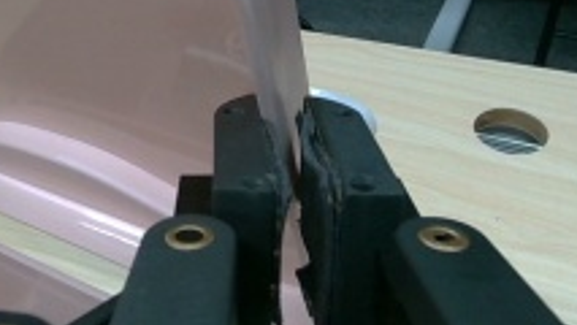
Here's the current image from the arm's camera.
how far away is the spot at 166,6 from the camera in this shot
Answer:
135mm
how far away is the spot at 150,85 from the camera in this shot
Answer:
168mm
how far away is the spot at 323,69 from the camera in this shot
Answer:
504mm
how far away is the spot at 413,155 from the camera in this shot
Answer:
425mm
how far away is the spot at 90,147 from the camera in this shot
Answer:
202mm
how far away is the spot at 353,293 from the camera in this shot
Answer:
78mm
